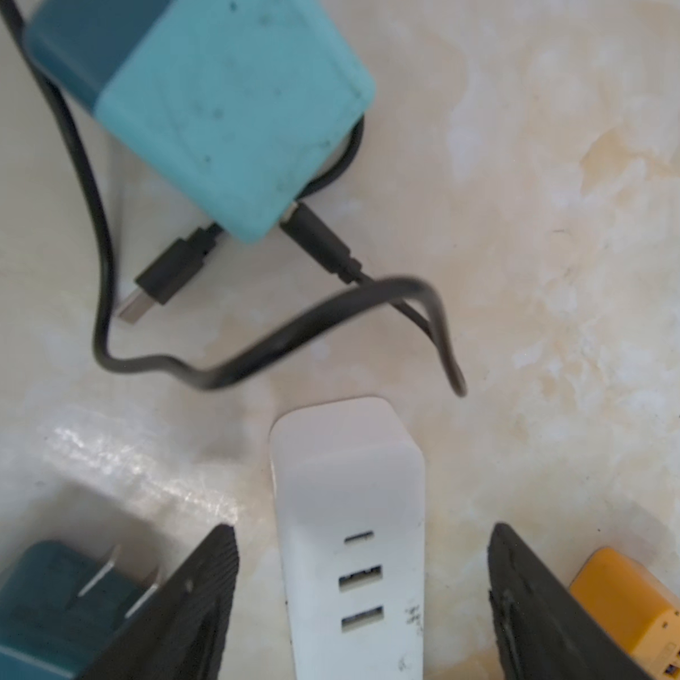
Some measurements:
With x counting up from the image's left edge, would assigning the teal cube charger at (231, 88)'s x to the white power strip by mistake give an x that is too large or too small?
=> too small
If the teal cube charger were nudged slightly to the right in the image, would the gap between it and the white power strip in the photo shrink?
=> yes
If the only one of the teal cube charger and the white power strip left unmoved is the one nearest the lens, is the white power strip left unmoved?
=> no
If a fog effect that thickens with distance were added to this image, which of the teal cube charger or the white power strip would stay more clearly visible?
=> the teal cube charger
